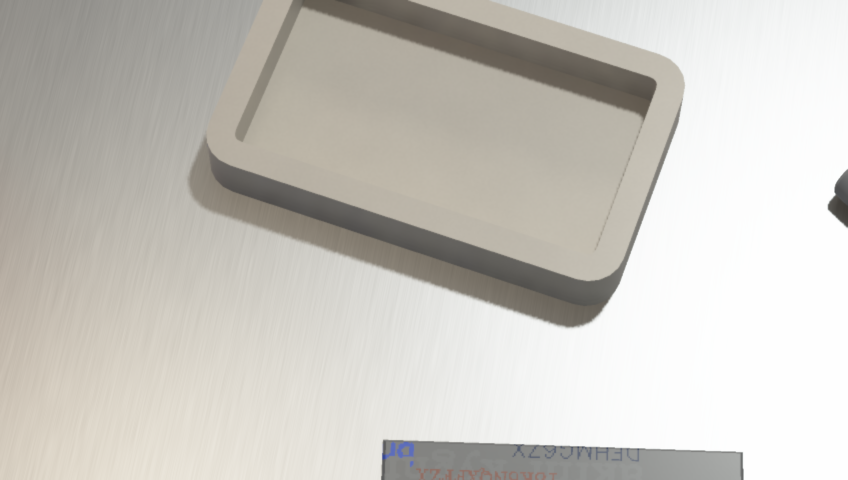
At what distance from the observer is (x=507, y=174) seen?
2.366 feet

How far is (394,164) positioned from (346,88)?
2.5 cm

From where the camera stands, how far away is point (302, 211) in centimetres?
71.8

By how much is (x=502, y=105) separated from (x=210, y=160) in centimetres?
7.5

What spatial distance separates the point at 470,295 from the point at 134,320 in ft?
0.272

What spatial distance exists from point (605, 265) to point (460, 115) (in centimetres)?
6.0

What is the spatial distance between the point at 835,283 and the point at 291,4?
0.504 feet

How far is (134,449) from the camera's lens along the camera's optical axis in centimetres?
69.3

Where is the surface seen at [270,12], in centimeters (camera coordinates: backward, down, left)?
(-72.7, -5.8, 3.9)

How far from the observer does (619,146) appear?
0.725 m

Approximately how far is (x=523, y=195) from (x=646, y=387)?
0.192 ft

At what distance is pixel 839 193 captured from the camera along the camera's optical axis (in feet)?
2.347

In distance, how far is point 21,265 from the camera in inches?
28.09

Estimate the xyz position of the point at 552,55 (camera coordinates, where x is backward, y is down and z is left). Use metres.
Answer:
(-0.728, -0.047, -0.032)

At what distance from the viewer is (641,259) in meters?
0.715

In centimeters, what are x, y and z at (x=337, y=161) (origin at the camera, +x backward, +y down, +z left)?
(-72.3, -2.0, 2.2)

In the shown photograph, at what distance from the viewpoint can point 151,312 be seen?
708 millimetres

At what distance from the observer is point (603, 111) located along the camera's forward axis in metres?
0.729
